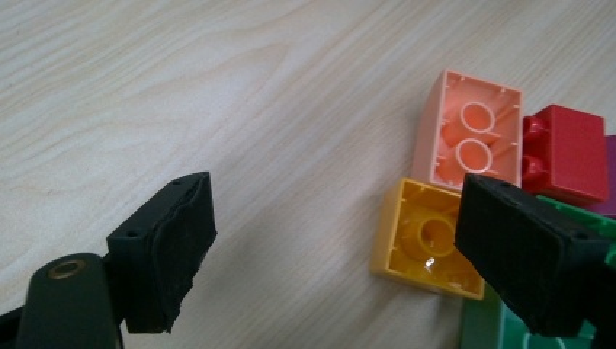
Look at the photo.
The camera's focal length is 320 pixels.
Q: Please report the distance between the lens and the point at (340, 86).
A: 5.6 inches
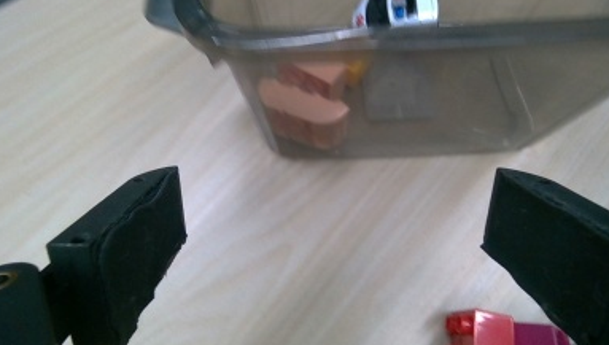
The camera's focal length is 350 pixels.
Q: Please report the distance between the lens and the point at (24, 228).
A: 9.1 inches
